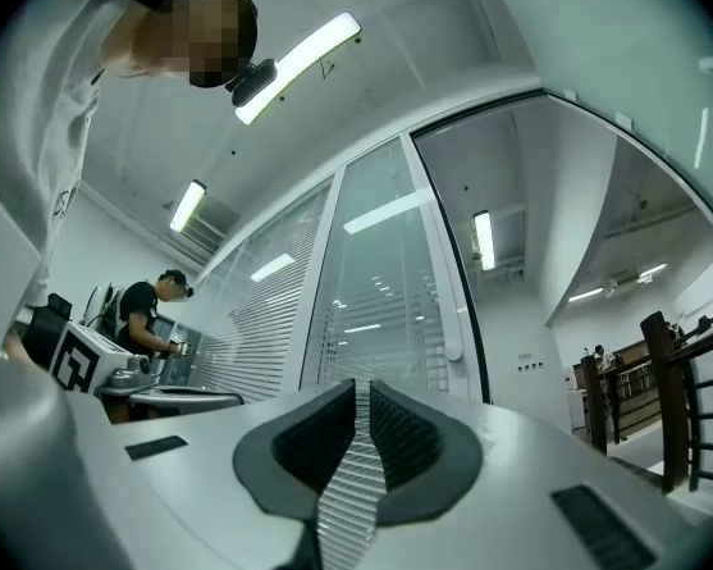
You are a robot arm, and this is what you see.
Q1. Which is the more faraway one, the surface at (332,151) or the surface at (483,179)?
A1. surface at (483,179)

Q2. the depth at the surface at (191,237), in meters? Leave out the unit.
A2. 3.02

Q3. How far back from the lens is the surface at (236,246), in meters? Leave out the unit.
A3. 1.98

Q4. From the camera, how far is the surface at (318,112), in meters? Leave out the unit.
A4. 1.94

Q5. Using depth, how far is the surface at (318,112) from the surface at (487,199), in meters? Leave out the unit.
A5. 2.75

